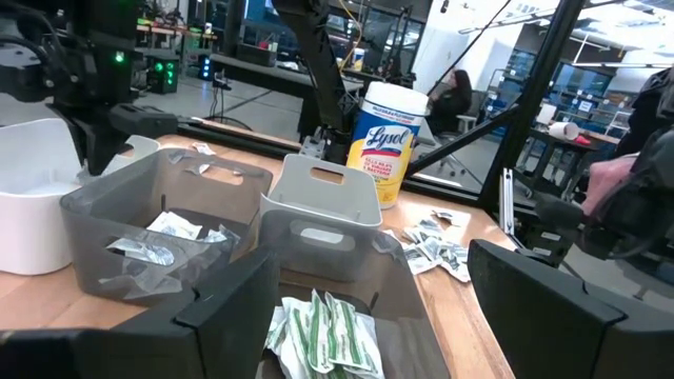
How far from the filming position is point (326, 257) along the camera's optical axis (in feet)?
1.19

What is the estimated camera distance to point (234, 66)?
1159mm

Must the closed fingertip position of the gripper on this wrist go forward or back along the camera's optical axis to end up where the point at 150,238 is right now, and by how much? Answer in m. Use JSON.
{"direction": "forward", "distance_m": 0.155}

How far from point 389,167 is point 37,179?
1.609ft

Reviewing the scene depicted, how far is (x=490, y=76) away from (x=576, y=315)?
4.59 metres

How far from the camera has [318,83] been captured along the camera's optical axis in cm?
63.1

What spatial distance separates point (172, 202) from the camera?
17.53 inches

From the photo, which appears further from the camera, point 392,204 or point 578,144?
point 578,144

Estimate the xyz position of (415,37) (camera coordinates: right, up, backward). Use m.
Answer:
(0.850, 1.750, -3.820)

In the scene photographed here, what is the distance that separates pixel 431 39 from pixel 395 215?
149.91 inches

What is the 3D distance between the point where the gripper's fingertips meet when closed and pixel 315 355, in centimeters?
17.9

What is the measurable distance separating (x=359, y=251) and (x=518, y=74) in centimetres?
439.4

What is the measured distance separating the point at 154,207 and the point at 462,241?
47.4 centimetres

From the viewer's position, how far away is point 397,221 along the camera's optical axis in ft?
1.95

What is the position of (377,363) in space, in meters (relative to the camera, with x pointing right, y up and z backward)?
(0.030, -0.137, -0.272)

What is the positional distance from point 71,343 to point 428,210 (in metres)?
0.68

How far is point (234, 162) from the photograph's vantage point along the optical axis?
433mm

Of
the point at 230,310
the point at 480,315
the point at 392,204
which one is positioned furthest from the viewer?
the point at 392,204

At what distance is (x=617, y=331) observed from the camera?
5.5cm

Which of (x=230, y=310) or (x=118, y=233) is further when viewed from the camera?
(x=118, y=233)

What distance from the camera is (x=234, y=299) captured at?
73 mm

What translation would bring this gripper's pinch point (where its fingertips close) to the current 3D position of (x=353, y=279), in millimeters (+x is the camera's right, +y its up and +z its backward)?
(4, -75, -260)

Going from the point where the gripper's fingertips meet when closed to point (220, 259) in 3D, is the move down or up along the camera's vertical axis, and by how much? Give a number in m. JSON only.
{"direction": "down", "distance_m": 0.036}

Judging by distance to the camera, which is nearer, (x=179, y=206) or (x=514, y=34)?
(x=179, y=206)

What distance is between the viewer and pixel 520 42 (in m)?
3.93

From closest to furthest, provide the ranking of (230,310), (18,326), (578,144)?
(230,310) → (18,326) → (578,144)

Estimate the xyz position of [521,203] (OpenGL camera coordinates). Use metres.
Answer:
(0.415, -0.025, -0.774)
